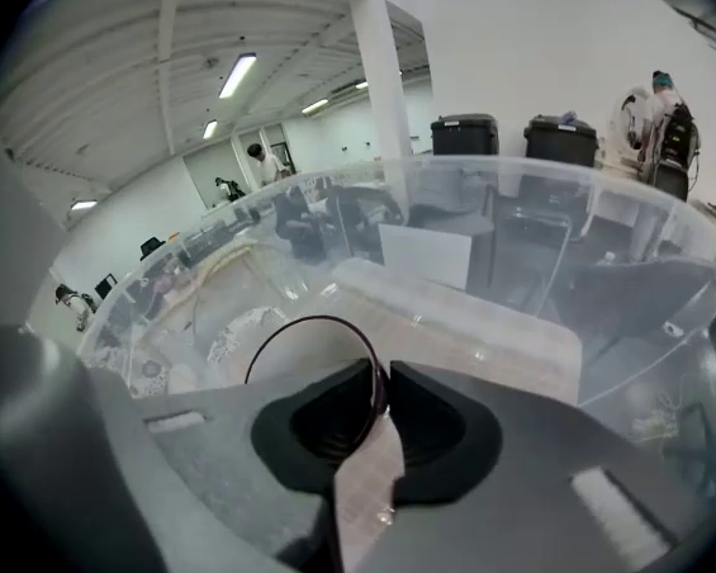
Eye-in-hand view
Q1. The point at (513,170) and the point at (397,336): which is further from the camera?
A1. the point at (397,336)

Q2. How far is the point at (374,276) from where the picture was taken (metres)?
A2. 0.511 metres

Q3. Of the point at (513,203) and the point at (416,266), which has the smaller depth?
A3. the point at (513,203)

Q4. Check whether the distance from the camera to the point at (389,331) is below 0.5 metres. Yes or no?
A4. yes

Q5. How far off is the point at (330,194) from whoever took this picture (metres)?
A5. 0.345 metres

